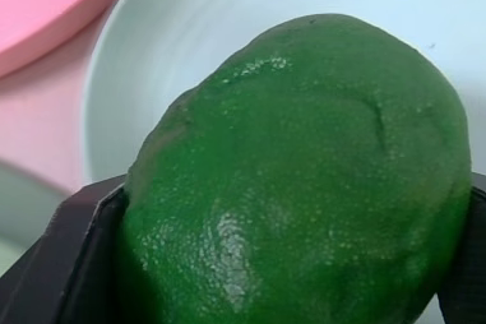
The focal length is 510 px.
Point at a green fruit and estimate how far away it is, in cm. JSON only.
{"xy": [299, 188], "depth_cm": 6.7}
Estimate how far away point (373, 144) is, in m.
0.071
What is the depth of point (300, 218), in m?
0.066
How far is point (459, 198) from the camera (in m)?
0.077
